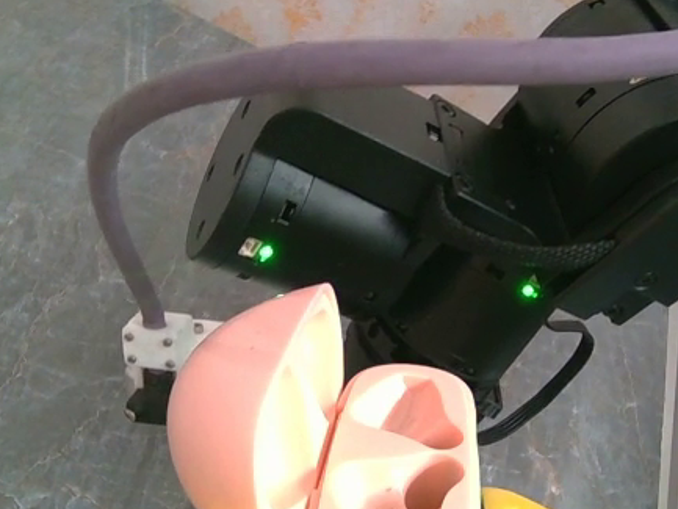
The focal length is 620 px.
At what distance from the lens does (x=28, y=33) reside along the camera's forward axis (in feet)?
1.95

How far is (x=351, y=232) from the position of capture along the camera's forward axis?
0.17 meters

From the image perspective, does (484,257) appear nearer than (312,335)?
No

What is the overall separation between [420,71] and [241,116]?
0.298ft

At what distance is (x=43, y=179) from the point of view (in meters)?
0.47

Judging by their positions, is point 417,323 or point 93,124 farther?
point 93,124

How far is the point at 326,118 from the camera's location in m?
0.16

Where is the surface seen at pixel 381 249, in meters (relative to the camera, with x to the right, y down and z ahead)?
(0.012, -0.001, 0.179)

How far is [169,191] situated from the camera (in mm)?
495

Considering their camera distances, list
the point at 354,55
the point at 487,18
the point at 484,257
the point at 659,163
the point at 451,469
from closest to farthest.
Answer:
the point at 451,469 → the point at 354,55 → the point at 659,163 → the point at 484,257 → the point at 487,18

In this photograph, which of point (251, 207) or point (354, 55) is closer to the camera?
point (354, 55)

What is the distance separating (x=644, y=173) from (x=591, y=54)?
0.06 meters

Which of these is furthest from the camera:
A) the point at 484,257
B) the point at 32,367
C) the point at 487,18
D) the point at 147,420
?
the point at 487,18

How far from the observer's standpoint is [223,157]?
0.19m

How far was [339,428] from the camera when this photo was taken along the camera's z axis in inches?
3.22

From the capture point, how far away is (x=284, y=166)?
16.5 cm

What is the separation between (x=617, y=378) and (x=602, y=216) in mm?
367

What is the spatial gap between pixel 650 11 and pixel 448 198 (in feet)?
0.25

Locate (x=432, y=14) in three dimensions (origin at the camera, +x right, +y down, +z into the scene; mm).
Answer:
(98, -246, 648)

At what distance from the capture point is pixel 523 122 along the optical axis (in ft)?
0.66

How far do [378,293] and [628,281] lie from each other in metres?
0.07

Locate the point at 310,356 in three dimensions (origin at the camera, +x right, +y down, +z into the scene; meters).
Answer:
(-0.004, 0.014, 0.086)

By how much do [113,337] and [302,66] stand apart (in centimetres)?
31.8
